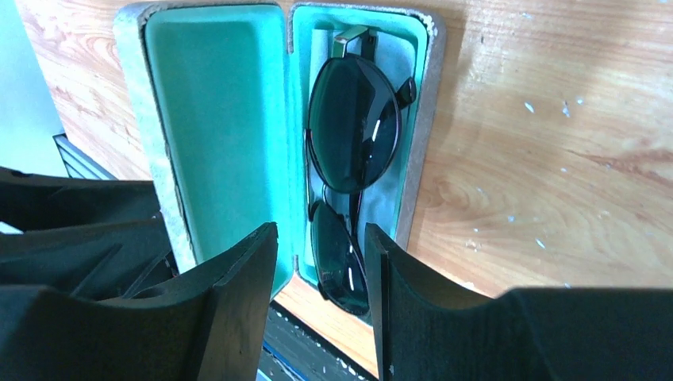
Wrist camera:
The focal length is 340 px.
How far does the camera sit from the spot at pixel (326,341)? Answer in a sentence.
The depth of the spot at pixel (326,341) is 10.6 in.
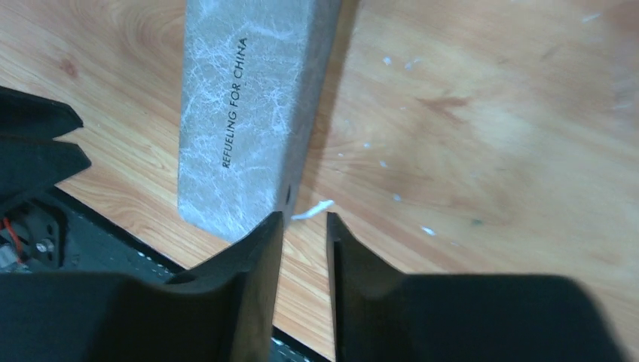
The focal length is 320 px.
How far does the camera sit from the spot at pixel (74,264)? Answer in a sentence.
The depth of the spot at pixel (74,264) is 12.6 in.
